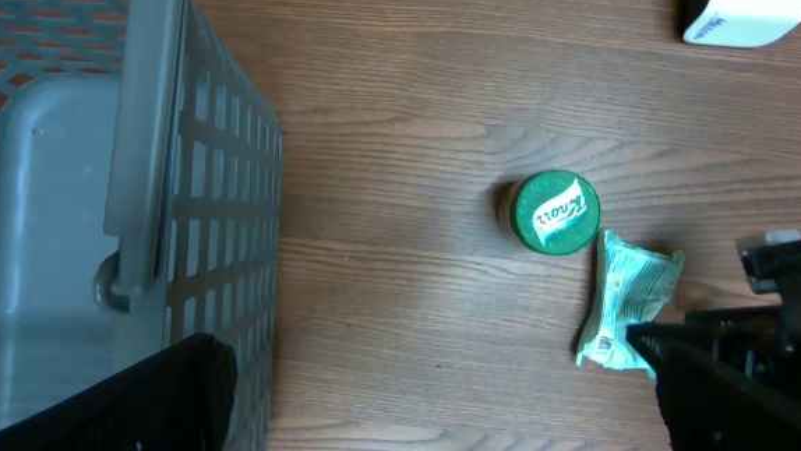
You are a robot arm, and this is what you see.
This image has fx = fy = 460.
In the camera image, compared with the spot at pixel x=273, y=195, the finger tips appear lower.
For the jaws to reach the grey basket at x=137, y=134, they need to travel 3.9 in left, 1.0 in up and 2.8 in forward.
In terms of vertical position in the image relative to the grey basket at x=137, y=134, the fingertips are further down.
